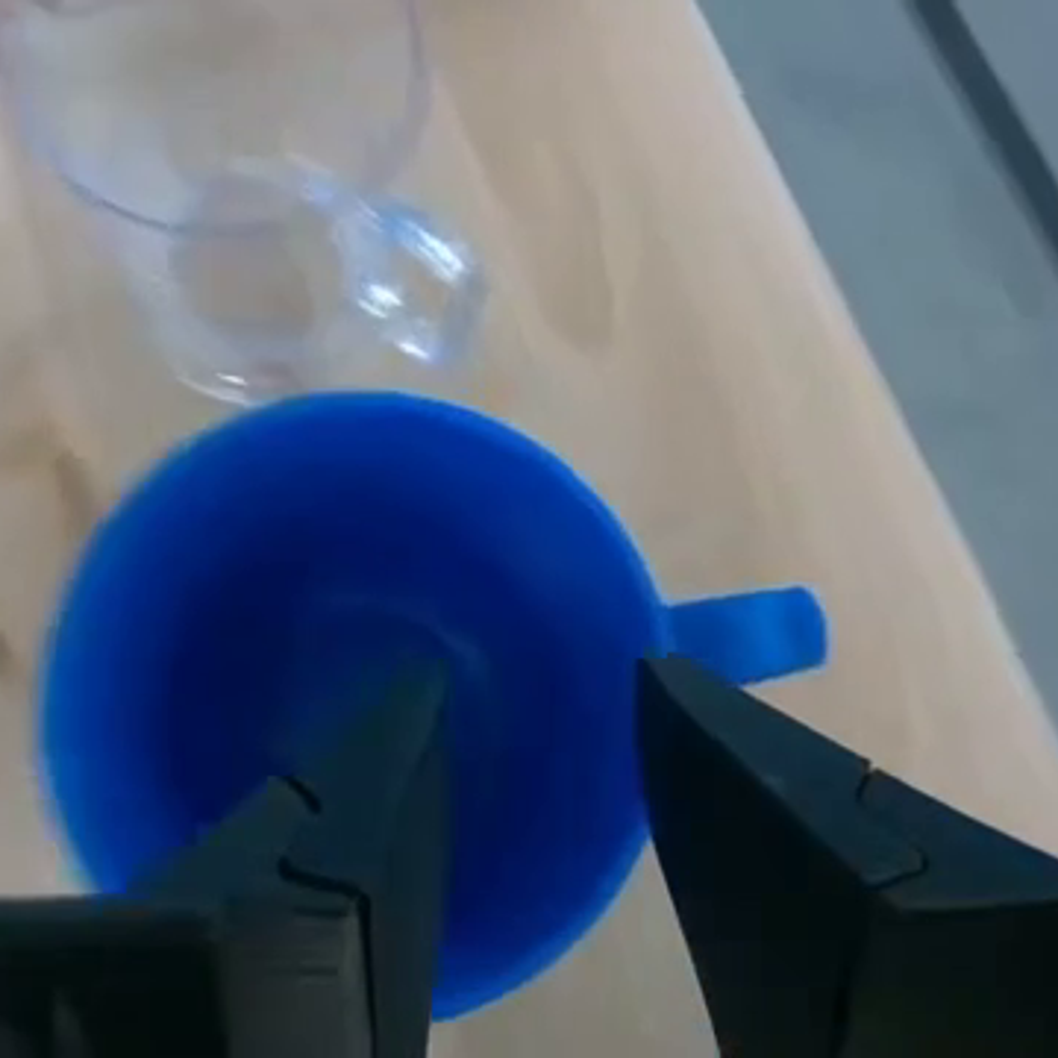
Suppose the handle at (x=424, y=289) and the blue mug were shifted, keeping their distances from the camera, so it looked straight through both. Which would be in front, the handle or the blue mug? The blue mug
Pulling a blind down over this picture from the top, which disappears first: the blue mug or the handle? The handle
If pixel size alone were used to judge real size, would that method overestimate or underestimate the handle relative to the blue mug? Underestimate
